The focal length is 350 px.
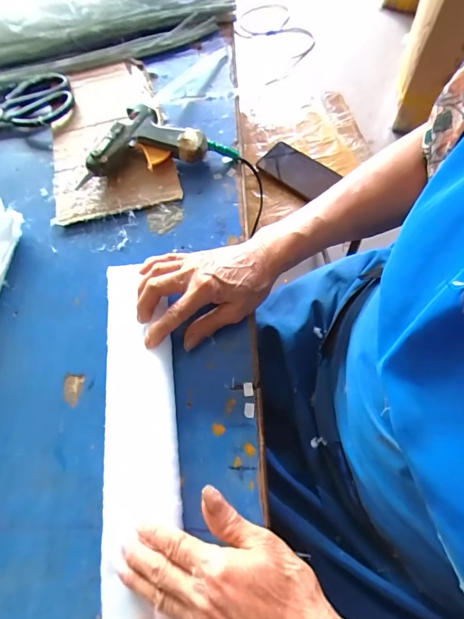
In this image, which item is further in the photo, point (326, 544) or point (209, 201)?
point (209, 201)

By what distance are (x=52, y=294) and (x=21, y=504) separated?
201mm

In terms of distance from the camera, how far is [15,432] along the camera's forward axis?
322 mm

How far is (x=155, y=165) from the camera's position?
0.411m

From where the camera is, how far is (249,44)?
1.567m

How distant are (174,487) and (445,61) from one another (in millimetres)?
1297

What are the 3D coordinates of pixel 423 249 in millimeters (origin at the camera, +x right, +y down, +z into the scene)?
(111, -35, 201)

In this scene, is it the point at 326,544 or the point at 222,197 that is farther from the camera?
the point at 222,197

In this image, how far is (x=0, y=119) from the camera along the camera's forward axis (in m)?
0.463

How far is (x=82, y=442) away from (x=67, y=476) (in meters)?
0.030

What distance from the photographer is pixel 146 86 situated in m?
0.480

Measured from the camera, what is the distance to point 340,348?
349mm

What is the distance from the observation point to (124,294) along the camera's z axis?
0.358 meters

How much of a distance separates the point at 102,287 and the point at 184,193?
14.4cm

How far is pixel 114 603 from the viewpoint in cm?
26.4

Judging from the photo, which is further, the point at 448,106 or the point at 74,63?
the point at 74,63

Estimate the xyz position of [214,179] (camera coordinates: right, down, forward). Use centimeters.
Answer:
(-2.1, -15.7, 41.8)

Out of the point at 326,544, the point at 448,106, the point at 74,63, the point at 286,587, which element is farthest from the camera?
the point at 74,63

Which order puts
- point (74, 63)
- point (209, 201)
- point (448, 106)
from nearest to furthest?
1. point (448, 106)
2. point (209, 201)
3. point (74, 63)

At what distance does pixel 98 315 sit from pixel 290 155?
516mm

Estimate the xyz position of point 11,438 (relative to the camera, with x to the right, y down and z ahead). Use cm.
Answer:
(-20.3, 11.8, 32.0)

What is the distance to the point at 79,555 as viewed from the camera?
0.283 meters

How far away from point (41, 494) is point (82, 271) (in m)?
0.218
